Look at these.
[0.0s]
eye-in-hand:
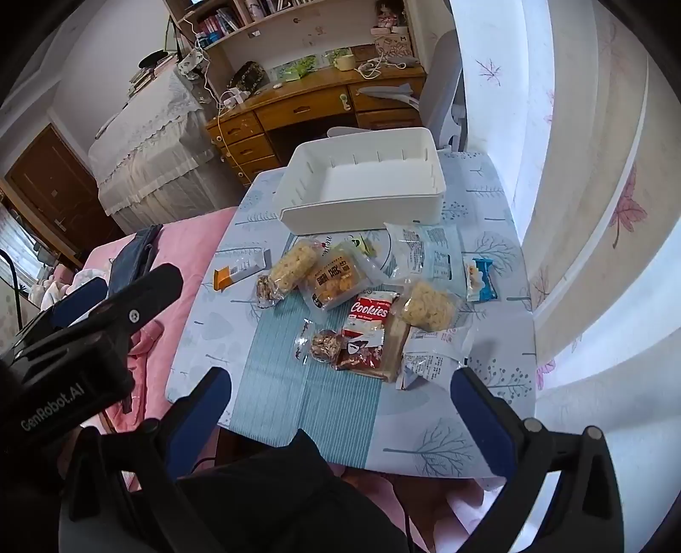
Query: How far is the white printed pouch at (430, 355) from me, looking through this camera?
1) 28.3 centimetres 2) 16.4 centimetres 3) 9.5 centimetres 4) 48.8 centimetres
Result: 1
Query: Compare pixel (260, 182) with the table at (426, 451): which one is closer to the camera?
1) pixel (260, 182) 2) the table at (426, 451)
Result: 2
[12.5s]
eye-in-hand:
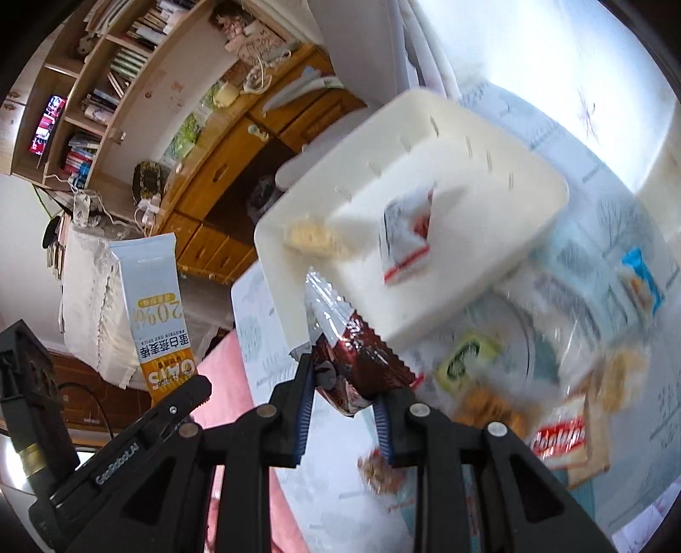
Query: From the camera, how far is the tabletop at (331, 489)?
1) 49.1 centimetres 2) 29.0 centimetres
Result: 2
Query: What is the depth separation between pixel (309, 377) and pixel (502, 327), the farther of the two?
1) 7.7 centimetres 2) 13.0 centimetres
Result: 2
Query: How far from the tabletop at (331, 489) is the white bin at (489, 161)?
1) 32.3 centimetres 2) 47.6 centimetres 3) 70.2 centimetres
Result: 2
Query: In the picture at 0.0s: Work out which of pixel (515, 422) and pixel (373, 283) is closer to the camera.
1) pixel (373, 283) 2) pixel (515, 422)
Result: 2
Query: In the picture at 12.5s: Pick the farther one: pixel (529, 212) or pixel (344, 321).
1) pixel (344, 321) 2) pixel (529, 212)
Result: 2
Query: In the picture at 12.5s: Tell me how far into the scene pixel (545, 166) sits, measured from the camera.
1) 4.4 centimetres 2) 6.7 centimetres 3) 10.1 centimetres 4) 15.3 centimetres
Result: 4
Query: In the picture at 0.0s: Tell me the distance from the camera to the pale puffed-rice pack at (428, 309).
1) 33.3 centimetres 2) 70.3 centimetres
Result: 1
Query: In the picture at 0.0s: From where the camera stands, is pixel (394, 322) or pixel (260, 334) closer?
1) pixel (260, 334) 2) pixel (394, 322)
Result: 2
